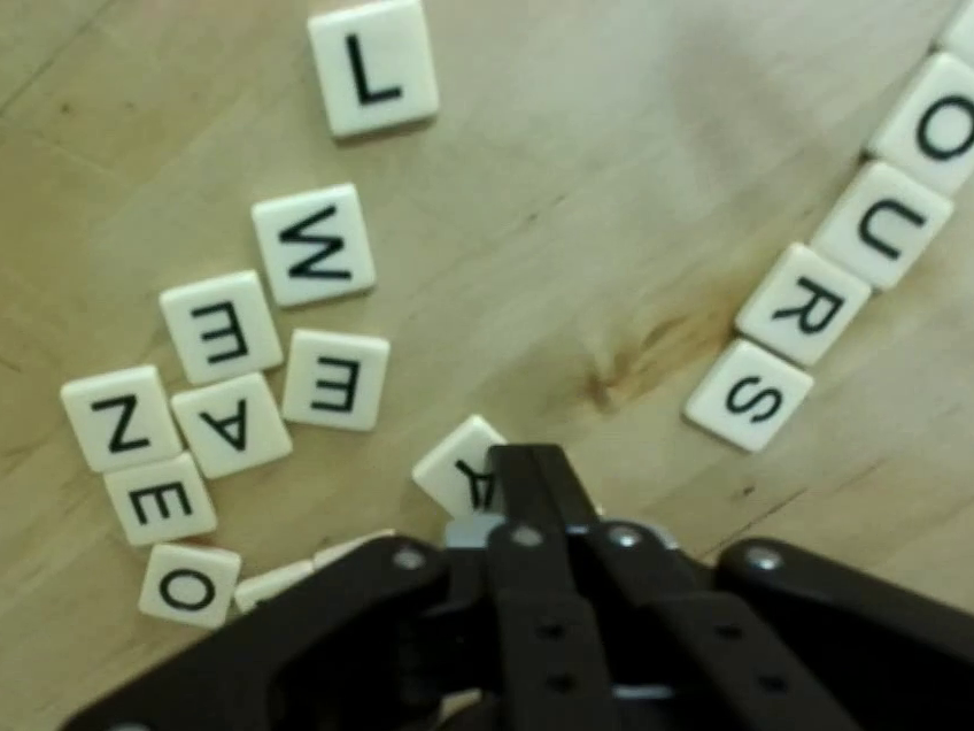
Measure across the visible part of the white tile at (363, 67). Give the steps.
Actual size: about 1.9 cm
Endpoints: (319, 78), (430, 53)
Size in pixels = sqrt((430 - 319)^2 + (78 - 53)^2) = 114 px
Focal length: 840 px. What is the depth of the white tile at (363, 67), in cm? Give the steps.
Depth = focal length * actual size / size in pixels = 840 * 1.9 / 114 = 14.0 cm
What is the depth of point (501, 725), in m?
0.09
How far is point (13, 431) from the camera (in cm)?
16.7
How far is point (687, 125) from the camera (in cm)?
14.8
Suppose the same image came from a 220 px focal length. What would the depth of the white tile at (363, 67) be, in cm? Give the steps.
Depth = focal length * actual size / size in pixels = 220 * 1.9 / 114 = 3.7 cm
